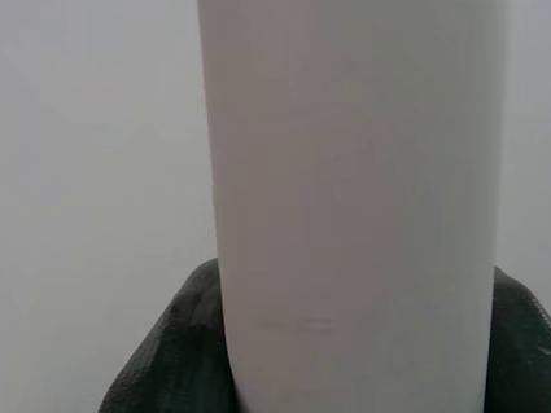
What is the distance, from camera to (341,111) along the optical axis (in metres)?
0.05

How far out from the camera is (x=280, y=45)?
0.06m

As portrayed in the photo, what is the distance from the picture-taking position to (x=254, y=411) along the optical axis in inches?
2.41

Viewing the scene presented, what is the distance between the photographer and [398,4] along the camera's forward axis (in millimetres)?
54

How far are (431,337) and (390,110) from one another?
0.02 meters

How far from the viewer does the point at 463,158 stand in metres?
0.06

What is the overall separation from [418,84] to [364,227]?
1.5 cm

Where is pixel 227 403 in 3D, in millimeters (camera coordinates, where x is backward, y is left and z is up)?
(-59, 6, -23)

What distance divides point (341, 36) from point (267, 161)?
14 millimetres

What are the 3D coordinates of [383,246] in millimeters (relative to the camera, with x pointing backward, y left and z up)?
(-54, -11, -4)

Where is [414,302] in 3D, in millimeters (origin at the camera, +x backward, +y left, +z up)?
(-55, -15, -10)

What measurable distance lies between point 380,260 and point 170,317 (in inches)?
1.15

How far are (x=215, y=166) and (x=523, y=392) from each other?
0.139ft

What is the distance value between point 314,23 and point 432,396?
0.137 ft

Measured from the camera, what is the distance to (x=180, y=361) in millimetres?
60

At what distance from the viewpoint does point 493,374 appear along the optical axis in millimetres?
60

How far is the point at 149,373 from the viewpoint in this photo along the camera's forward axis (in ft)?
0.19

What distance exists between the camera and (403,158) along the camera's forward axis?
5.4cm
